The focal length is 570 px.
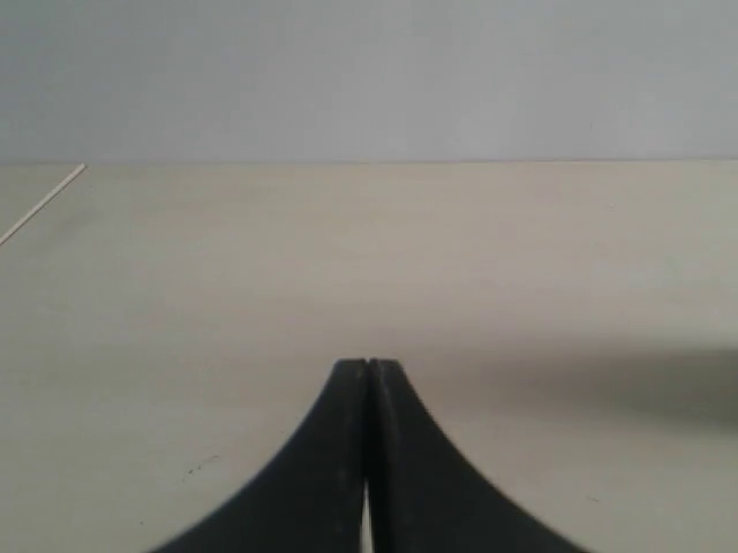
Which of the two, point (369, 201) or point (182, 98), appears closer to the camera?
point (369, 201)

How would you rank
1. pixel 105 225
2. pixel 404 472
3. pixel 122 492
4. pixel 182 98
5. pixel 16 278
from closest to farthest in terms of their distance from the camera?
pixel 404 472 → pixel 122 492 → pixel 16 278 → pixel 105 225 → pixel 182 98

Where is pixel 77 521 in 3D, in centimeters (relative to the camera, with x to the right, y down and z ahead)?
(-15.1, 14.2, 30.0)

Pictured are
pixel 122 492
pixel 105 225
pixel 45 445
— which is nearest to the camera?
pixel 122 492

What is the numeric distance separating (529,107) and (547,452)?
0.43 m

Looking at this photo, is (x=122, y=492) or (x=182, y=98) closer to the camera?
(x=122, y=492)

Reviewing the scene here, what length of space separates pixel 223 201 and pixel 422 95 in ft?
0.82

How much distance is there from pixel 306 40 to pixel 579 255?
35.5cm

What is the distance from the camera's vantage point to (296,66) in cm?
62.2

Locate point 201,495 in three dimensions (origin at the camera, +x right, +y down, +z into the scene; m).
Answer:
(-0.090, 0.133, 0.310)

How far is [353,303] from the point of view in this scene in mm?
450

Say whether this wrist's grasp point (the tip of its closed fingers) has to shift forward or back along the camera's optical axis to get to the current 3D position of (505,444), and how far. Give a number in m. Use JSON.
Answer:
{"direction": "forward", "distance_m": 0.213}

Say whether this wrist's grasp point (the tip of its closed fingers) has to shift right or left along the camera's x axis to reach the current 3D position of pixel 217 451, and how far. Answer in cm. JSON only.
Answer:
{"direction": "left", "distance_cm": 8.9}

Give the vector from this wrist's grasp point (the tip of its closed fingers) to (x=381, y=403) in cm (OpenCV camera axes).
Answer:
(0.1, -0.6, -2.3)

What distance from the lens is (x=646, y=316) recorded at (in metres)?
0.43

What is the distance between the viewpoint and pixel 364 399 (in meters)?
0.10

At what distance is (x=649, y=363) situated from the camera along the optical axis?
387 millimetres

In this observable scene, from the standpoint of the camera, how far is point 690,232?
0.54 meters

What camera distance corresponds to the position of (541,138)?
662 mm

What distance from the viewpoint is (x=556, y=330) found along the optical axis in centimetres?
41.8

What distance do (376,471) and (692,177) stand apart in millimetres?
658

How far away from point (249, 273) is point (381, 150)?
0.26 meters

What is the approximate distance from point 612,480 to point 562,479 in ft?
0.09

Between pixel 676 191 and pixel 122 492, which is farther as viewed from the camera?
pixel 676 191

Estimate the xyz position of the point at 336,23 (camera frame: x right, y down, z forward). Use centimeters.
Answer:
(-3.2, -23.8, 59.6)

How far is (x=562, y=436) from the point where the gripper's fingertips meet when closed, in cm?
25.6

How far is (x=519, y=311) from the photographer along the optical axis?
43.7 cm
